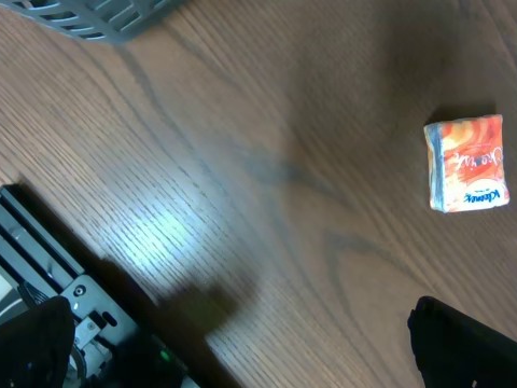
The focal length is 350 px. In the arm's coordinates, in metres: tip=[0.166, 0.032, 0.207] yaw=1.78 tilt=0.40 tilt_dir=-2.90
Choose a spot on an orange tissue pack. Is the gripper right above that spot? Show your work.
Orange tissue pack: at (467, 162)
Spot straight below the gripper: (240, 219)
Offset right in the image ≈ 0.177 m
Offset up in the image ≈ 0.052 m
Image right, in the arm's axes = (cos(yaw), sin(yaw)) = (cos(1.78), sin(1.78)) = (-0.208, 0.978)
Image up, in the arm's axes = (-sin(yaw), cos(yaw)) = (-0.978, -0.208)
Move = offset right × image right + offset up × image up = 0.177 × (-0.208, 0.978) + 0.052 × (-0.978, -0.208) = (-0.088, 0.162) m
Target = tip + move = (0.166, 0.032) + (-0.088, 0.162) = (0.078, 0.194) m
Distance to move = √((-0.088)² + 0.162²) = 0.184 m
Lined up (within 0.02 m)? 0.184 ≥ 0.02, so no
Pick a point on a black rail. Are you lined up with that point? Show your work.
Black rail: at (32, 253)
Spot straight below the gripper: (240, 219)
Offset right in the image ≈ -0.185 m
Offset up in the image ≈ -0.032 m
Image right, in the arm's axes = (cos(yaw), sin(yaw)) = (cos(1.78), sin(1.78)) = (-0.208, 0.978)
Image up, in the arm's axes = (-sin(yaw), cos(yaw)) = (-0.978, -0.208)
Move = offset right × image right + offset up × image up = -0.185 × (-0.208, 0.978) + (-0.032) × (-0.978, -0.208) = (0.070, -0.174) m
Target = tip + move = (0.166, 0.032) + (0.070, -0.174) = (0.236, -0.142) m
Distance to move = √(0.070² + (-0.174)²) = 0.188 m
Lined up (within 0.02 m)? 0.188 ≥ 0.02, so no
